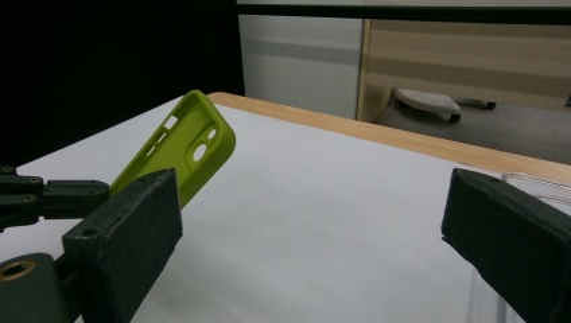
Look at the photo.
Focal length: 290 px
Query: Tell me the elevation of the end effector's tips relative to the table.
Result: Roughly 157 mm
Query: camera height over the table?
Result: Roughly 225 mm
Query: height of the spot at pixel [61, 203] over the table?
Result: Roughly 94 mm
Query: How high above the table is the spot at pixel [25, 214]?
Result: Roughly 98 mm
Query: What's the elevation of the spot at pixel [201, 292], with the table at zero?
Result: Roughly 0 mm
